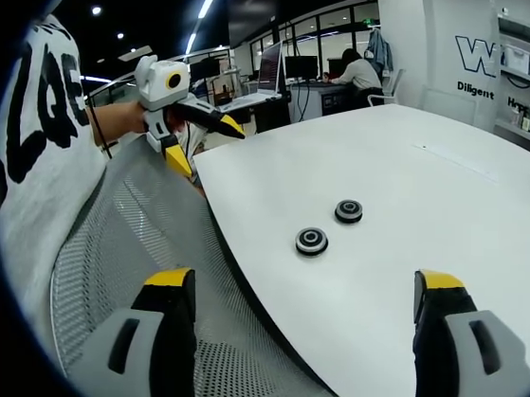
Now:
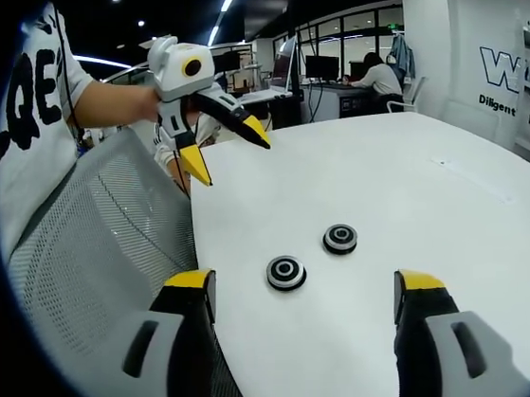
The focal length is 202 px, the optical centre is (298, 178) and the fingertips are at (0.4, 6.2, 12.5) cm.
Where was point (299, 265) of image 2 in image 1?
[321, 234]
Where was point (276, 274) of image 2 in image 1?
[304, 241]
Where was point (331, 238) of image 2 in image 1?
[341, 210]
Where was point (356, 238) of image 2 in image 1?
[362, 209]
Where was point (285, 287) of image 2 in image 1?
[312, 251]
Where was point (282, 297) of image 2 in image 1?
[309, 262]
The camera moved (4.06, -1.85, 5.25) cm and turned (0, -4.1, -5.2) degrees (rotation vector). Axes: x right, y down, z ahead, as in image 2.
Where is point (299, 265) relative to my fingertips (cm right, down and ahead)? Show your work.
Match in image 1: (321, 234)
Lens distortion: small
Corrected for the turn = (321, 234) rotated by (0, 4.1, 5.2) degrees = (331, 237)
Disparity in x = 331 - 299 = 32 px
Pixels from centre = 331 - 298 = 33 px
Depth = (focal length × move right - pixels from centre × move ahead) / disparity = (202 × 4.06 - 33 × 5.25) / 32 = (820.12 - 173.25) / 32 = 646.87 / 32 = 20.2 cm
Right of the camera ≈ 0.0 cm
Down from the camera ≈ 9.3 cm
Offset = (right, down, depth) - fingertips = (0.0, 9.3, 20.2) - (0.4, 6.2, 12.5) = (-0.4, 3.1, 7.7) cm
Between the fingers? no
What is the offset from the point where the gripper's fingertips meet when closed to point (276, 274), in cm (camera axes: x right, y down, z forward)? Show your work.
Match in image 1: (304, 241)
Lens distortion: small
Corrected for the turn = (304, 241) rotated by (0, 4.1, 5.2) degrees = (313, 242)
Disparity in x = 313 - 276 = 37 px
Pixels from centre = 313 - 298 = 15 px
Depth = (focal length × move right - pixels from centre × move ahead) / disparity = (202 × 4.06 - 15 × 5.25) / 37 = (820.12 - 78.75) / 37 = 741.37 / 37 = 20.0 cm
Right of the camera ≈ -2.4 cm
Down from the camera ≈ 10.3 cm
Offset = (right, down, depth) - fingertips = (-2.4, 10.3, 20.0) - (0.4, 6.2, 12.5) = (-2.8, 4.1, 7.5) cm
Between the fingers? no
